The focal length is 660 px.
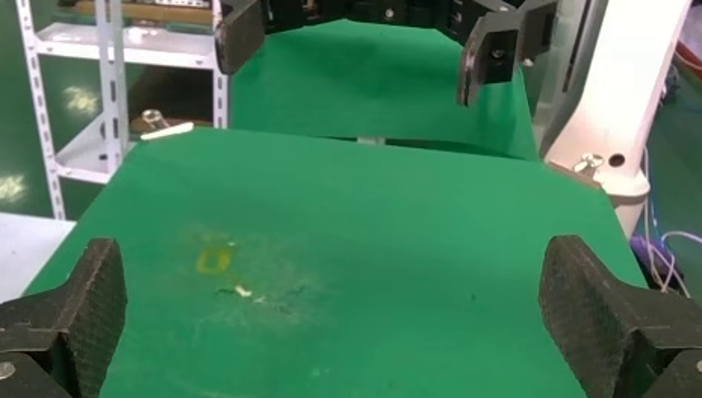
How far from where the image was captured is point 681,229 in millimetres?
2411

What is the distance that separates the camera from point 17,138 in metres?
2.383

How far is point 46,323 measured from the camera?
0.382 ft

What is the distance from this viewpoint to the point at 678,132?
3.091m

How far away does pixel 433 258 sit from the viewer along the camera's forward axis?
2.209 ft

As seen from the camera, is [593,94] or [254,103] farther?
[593,94]

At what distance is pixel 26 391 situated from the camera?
0.316ft

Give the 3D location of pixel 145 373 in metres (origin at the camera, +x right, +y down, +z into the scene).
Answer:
(-0.162, 0.138, 0.504)

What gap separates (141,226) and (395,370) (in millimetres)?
301

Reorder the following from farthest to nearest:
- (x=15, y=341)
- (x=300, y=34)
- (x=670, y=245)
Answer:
(x=670, y=245), (x=300, y=34), (x=15, y=341)

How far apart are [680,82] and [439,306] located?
11.433 ft

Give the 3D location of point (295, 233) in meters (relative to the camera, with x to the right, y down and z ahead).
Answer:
(-0.059, 0.036, 0.683)

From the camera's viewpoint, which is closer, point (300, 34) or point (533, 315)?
point (533, 315)

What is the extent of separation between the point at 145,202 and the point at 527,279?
404 mm

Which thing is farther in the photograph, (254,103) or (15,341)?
(254,103)

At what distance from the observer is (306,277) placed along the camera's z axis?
0.625m

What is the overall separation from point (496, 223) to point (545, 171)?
156mm

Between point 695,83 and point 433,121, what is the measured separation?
2.814 metres

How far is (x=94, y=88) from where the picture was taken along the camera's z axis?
2776 millimetres

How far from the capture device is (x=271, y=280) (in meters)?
0.617

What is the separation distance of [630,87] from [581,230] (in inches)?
44.77

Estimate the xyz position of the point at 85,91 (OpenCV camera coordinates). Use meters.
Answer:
(-1.148, -0.465, 2.749)

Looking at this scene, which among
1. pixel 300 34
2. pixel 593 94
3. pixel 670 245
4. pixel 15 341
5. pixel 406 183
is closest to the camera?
pixel 15 341
